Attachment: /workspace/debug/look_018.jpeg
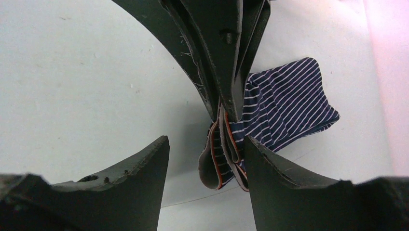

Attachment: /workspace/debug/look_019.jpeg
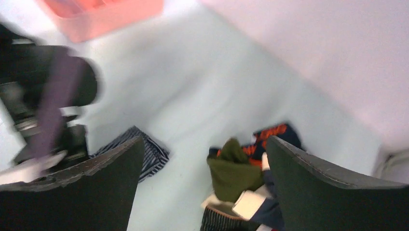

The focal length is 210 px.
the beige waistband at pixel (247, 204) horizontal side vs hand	right
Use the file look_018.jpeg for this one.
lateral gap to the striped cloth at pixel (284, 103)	94 mm to the right
